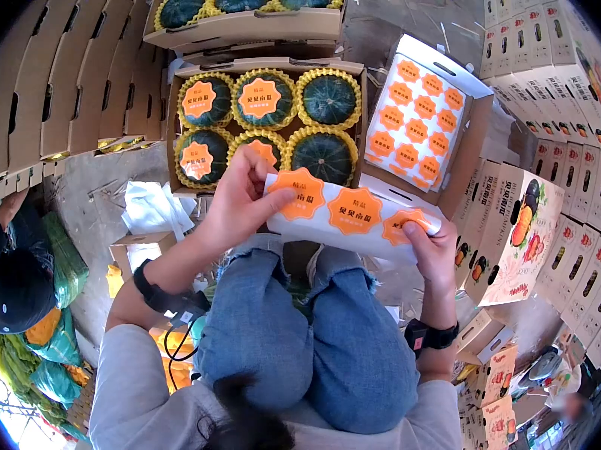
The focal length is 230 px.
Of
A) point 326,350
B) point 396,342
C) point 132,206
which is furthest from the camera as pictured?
point 132,206

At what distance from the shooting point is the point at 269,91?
28.8 cm

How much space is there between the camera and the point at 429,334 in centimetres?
27.6

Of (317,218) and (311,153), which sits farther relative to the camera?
(311,153)

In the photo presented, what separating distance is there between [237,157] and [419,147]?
43.6 centimetres

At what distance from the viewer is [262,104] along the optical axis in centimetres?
29.7

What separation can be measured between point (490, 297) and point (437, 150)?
36.2cm

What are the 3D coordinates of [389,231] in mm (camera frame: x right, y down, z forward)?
(105, 8, 260)

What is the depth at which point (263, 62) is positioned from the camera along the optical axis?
27.2 centimetres

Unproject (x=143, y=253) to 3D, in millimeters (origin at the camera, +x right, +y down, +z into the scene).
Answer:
(-482, 83, 588)

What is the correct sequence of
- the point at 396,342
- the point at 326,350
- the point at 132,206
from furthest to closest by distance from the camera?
the point at 132,206
the point at 326,350
the point at 396,342

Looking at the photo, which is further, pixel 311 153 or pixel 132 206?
pixel 132 206

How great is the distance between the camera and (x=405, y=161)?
0.482 m

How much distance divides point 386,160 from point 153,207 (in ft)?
2.108

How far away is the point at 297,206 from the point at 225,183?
0.083m

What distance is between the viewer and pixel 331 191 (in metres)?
0.243

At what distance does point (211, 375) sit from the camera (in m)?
0.167

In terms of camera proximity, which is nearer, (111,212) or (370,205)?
(370,205)

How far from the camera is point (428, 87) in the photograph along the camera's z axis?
16.16 inches

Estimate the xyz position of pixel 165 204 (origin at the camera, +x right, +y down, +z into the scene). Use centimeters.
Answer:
(-38.1, -6.1, 57.0)

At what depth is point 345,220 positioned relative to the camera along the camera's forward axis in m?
0.255

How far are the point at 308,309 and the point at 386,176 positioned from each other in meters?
0.352

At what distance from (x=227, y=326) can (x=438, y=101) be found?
598 mm
